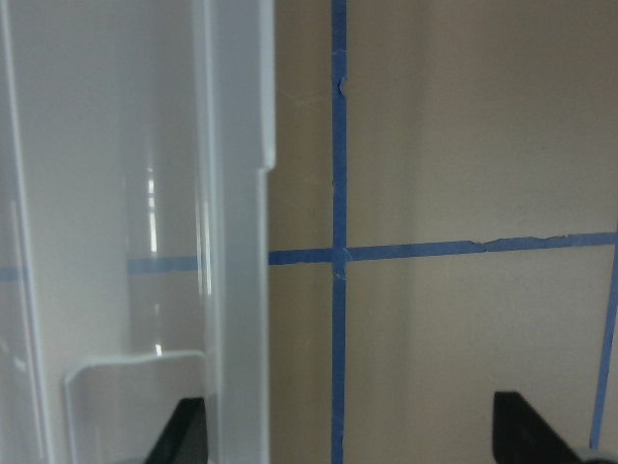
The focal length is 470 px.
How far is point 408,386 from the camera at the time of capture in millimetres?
366

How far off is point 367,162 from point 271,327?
0.440ft

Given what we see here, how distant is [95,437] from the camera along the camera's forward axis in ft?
1.056

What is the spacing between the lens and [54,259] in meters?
0.295

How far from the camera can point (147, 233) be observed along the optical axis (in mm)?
304

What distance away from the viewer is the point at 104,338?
0.311 metres

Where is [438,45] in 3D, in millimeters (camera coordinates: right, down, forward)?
(88, -127, 320)

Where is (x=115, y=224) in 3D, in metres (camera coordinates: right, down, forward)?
(-0.123, -0.004, 0.299)

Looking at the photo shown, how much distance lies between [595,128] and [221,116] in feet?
0.919

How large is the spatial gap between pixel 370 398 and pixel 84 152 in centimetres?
26.6

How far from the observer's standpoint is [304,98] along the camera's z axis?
309 mm

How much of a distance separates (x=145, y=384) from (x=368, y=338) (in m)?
0.161

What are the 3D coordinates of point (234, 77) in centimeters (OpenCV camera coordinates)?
(-4.7, -9.7, 29.7)

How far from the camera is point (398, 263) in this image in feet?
1.130

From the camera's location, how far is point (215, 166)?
0.305 m

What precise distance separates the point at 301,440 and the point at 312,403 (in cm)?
3.0

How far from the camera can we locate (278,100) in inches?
12.02

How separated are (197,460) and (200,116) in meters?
0.217
